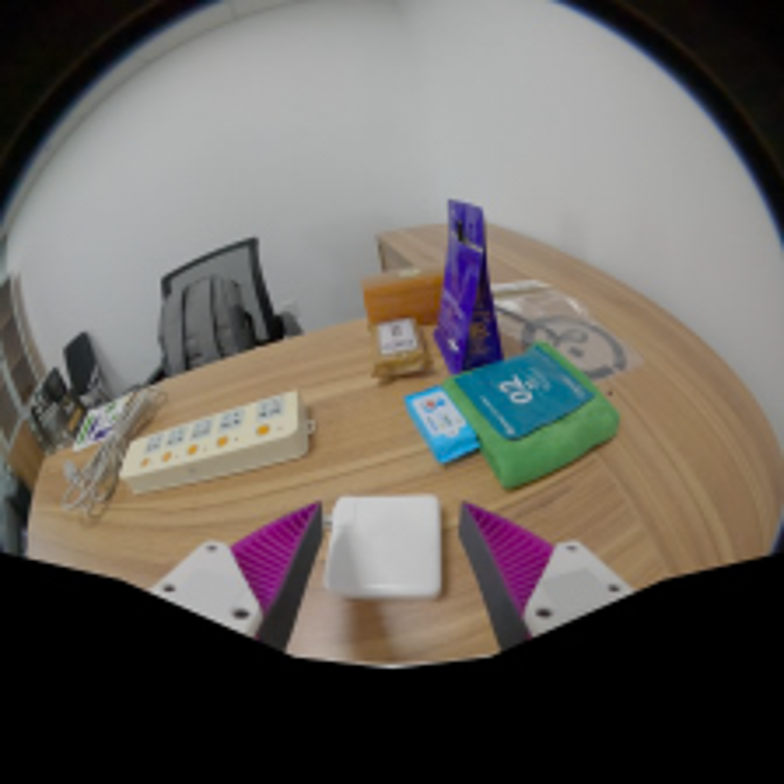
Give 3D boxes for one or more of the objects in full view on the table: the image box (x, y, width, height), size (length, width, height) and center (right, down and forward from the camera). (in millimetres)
- green towel: [444, 343, 176, 147]; [157, 88, 28]; [138, 34, 259] mm
- blue packet: [406, 385, 74, 77]; [80, 42, 20]; [45, 33, 287] mm

